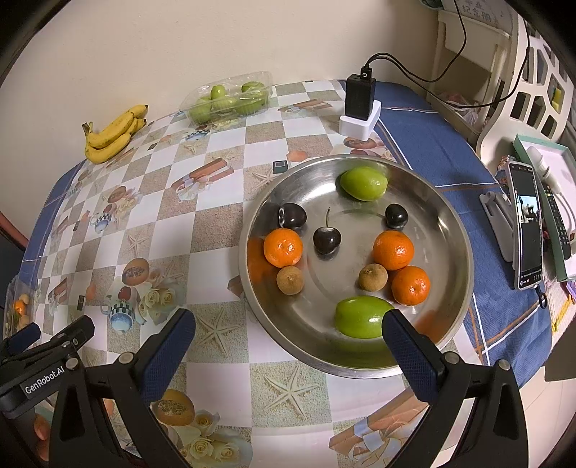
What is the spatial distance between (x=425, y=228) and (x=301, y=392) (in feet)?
0.704

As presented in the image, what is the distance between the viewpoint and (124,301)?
218 millimetres

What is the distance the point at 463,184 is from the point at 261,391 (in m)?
0.374

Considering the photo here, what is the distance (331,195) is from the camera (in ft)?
0.829

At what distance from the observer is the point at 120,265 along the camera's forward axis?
24.8 centimetres

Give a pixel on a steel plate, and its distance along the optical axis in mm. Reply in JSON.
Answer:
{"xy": [449, 230], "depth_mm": 193}

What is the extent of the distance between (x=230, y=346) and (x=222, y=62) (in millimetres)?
572

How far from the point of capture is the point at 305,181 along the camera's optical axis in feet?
0.807

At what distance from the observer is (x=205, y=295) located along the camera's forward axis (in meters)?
0.216

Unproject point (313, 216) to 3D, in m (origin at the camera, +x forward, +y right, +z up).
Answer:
(0.243, 0.029, 0.034)

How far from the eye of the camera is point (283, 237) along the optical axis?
20.2 centimetres

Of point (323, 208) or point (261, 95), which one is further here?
point (261, 95)

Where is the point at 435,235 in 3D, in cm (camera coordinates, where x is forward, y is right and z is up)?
(20.8, 16.7, 1.3)

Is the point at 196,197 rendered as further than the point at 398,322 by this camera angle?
Yes

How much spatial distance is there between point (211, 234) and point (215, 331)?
4.40 inches

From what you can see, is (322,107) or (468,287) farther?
(322,107)

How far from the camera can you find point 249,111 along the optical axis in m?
0.363

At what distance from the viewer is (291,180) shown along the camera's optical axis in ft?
0.779
